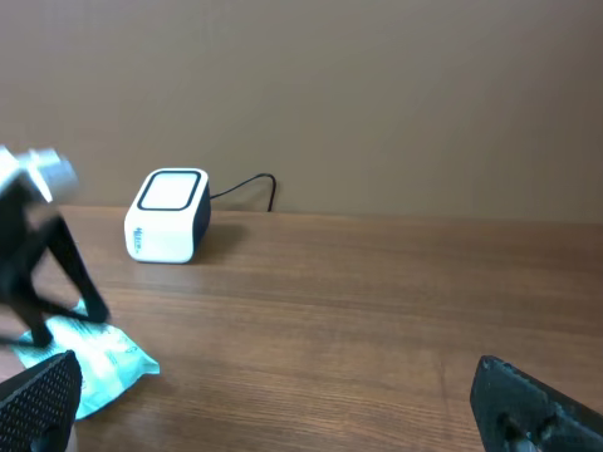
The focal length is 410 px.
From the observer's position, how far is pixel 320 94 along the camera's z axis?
56.1 cm

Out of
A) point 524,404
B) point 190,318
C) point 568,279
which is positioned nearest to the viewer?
point 524,404

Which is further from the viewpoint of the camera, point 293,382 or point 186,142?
point 186,142

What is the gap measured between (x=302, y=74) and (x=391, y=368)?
1.287 feet

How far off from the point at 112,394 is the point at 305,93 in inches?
17.11

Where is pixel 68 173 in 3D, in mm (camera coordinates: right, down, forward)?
(-172, -39, 289)

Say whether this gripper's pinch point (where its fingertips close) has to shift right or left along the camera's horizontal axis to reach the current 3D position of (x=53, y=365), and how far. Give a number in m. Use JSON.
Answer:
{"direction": "left", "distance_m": 0.045}

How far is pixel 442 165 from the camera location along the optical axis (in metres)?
0.584

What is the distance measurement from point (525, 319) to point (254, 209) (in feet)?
1.307

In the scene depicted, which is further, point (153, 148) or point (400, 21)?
point (153, 148)

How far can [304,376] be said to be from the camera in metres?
0.338

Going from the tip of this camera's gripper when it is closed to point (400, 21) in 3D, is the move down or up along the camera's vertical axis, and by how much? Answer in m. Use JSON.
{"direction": "up", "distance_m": 0.289}

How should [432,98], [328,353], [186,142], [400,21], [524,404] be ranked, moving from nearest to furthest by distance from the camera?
[524,404] → [328,353] → [400,21] → [432,98] → [186,142]

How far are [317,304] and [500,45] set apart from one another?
38.8 centimetres

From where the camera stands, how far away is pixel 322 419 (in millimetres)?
301

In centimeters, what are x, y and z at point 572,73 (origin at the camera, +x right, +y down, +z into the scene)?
(33.0, -18.7, 51.6)

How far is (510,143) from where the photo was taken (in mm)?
561

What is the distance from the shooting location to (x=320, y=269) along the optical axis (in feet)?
1.600

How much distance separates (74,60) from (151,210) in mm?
285

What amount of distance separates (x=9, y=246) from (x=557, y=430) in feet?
0.788

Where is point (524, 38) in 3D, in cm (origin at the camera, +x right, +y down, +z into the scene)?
(26.8, -22.7, 50.5)

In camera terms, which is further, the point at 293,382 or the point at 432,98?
the point at 432,98

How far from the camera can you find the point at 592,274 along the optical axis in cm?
47.6

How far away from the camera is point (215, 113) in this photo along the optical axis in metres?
0.590

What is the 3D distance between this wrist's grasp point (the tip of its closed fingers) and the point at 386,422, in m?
0.241

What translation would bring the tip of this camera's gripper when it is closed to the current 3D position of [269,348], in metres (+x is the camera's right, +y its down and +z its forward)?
(-0.023, 0.076, 0.274)

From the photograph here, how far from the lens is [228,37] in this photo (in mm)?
542
